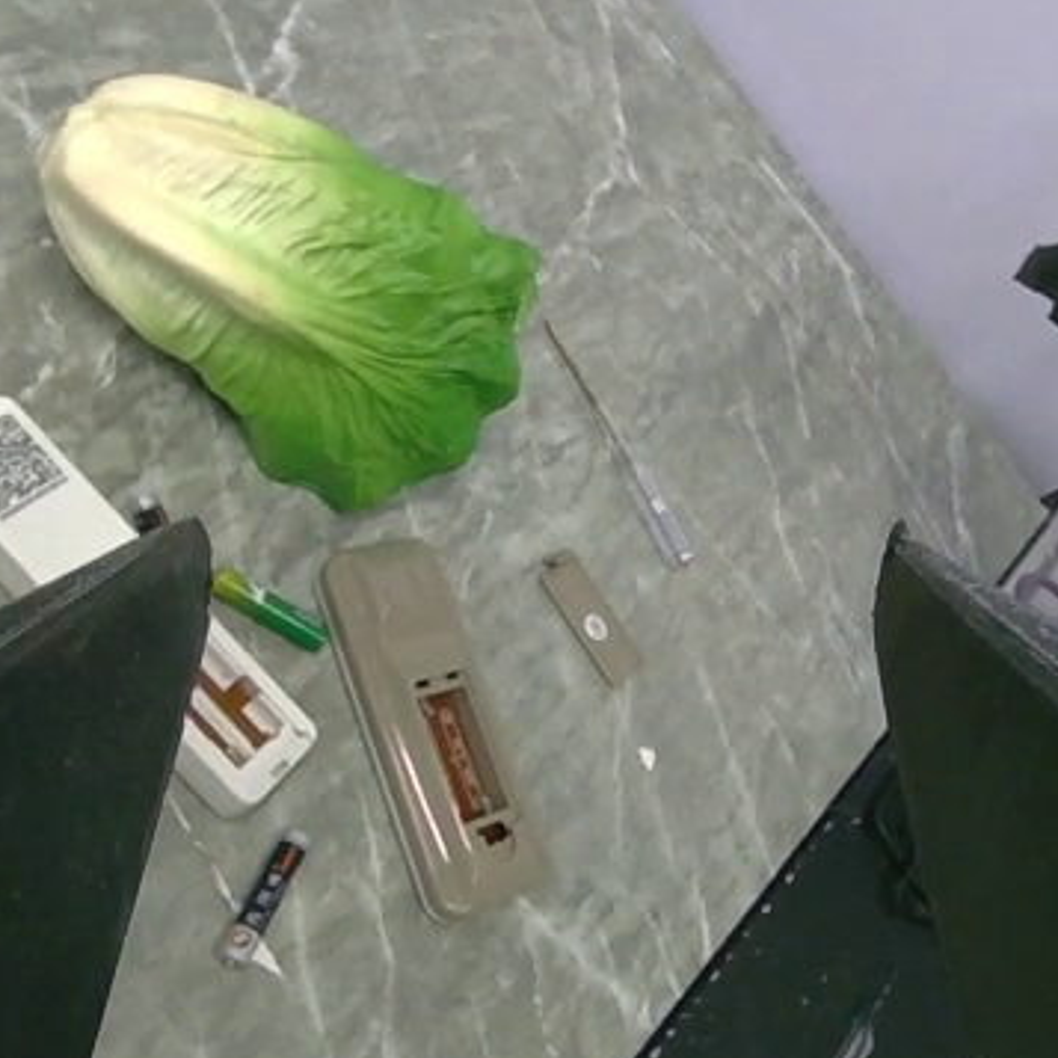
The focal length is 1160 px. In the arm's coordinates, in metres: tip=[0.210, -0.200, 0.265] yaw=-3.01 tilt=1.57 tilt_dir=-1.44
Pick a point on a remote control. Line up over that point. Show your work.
Remote control: at (28, 481)
Where the gripper would land: (24, 963)
Offset right in the image ≈ -0.045 m
Offset up in the image ≈ 0.126 m
Image right, in the arm's axes = (cos(yaw), sin(yaw)) = (cos(-3.01), sin(-3.01)) = (-0.991, -0.131)
Image up, in the arm's axes = (-sin(yaw), cos(yaw)) = (0.131, -0.991)
Move = offset right × image right + offset up × image up = -0.045 × (-0.991, -0.131) + 0.126 × (0.131, -0.991) = (0.061, -0.119) m
New position = tip + move = (0.210, -0.200) + (0.061, -0.119) = (0.271, -0.319) m
Length of the move = √(0.061² + (-0.119)²) = 0.134 m
Lined up before moving (within 0.02 m)? 0.134 ≥ 0.02, so no
